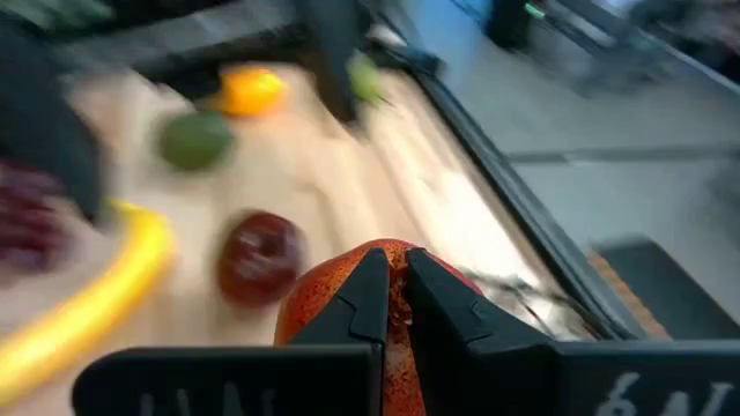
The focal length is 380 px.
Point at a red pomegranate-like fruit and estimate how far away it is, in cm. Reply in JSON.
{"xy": [258, 266], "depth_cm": 27.1}
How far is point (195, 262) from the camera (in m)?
0.346
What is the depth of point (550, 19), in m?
3.372
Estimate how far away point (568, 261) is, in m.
0.428
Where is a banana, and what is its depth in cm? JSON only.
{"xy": [47, 346], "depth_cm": 24.7}
